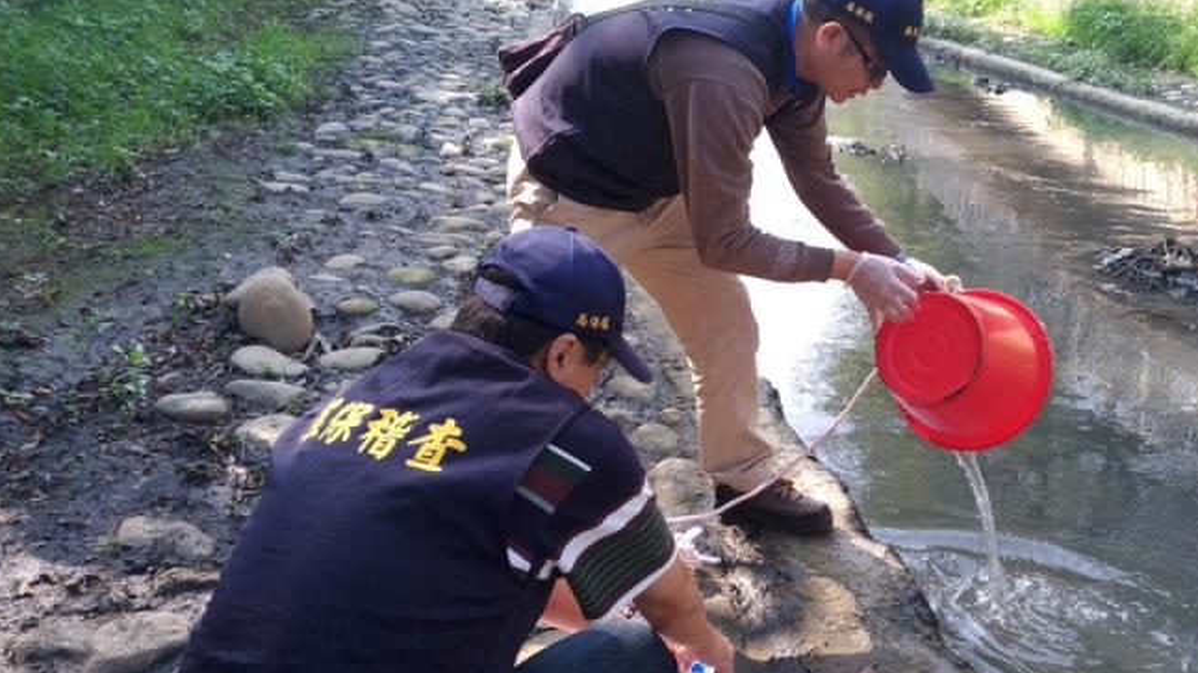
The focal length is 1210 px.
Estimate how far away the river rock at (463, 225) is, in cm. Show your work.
Opposite edges: (433, 225), (487, 225)
True size ≈ 28.0 cm
Size in pixels = 487 − 433 = 54 px
Depth = focal length × true size ÷ size in pixels = 1210 × 28.0 ÷ 54 = 627.4 cm
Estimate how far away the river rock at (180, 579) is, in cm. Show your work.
Opposite edges: (150, 584), (218, 576)
True size ≈ 18.1 cm
Size in pixels = √((218 − 150)² + (584 − 576)²) = 68 px
Depth = focal length × true size ÷ size in pixels = 1210 × 18.1 ÷ 68 = 322.1 cm
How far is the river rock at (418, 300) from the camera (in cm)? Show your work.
Opposite edges: (389, 302), (441, 302)
True size ≈ 22.3 cm
Size in pixels = 441 − 389 = 52 px
Depth = focal length × true size ÷ size in pixels = 1210 × 22.3 ÷ 52 = 518.9 cm
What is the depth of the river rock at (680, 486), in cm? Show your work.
Opposite edges: (652, 486), (710, 486)
True size ≈ 19.2 cm
Size in pixels = 710 − 652 = 58 px
Depth = focal length × true size ÷ size in pixels = 1210 × 19.2 ÷ 58 = 400.6 cm
